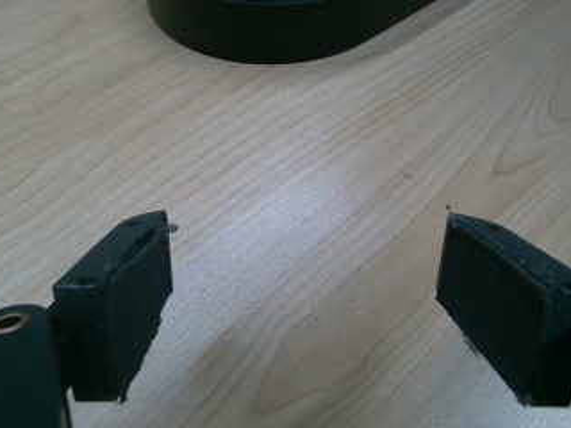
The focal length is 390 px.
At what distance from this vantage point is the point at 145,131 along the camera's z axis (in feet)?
0.554

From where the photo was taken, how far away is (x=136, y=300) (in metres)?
0.076

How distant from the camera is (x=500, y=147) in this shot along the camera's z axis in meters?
0.167

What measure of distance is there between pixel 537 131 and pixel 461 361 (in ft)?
0.366

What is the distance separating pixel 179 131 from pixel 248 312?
88mm

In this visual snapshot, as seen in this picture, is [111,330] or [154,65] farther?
[154,65]

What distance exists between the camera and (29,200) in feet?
0.487

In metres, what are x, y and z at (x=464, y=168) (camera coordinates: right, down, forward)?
(0.073, -0.019, 0.161)

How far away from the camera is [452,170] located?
160 millimetres

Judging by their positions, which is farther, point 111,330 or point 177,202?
point 177,202

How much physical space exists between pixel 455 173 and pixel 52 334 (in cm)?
15.0

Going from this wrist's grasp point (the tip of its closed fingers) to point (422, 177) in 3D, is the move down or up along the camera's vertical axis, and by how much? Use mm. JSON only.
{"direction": "up", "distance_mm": 22}

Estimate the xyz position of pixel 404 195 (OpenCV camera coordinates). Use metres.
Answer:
(0.046, -0.007, 0.153)

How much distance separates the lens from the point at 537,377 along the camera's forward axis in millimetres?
70

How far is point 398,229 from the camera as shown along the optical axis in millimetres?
145

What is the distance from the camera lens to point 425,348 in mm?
122

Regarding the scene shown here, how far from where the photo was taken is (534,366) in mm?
70

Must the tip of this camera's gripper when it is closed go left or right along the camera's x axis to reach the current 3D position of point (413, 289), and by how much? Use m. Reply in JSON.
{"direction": "right", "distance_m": 0.039}

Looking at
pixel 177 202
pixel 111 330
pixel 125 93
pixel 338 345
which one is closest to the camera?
pixel 111 330

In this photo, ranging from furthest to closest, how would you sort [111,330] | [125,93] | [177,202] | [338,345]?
[125,93] → [177,202] → [338,345] → [111,330]

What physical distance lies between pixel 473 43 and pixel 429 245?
0.418 ft

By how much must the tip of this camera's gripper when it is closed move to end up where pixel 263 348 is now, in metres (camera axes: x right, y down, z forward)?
(-0.011, 0.035, 0.007)

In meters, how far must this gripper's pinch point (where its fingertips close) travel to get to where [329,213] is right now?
0.037

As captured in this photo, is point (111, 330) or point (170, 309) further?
point (170, 309)

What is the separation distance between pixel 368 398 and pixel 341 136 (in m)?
0.103

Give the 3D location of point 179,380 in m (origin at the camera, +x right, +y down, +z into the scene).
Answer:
(-0.032, 0.050, 0.115)

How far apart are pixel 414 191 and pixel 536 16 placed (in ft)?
0.485
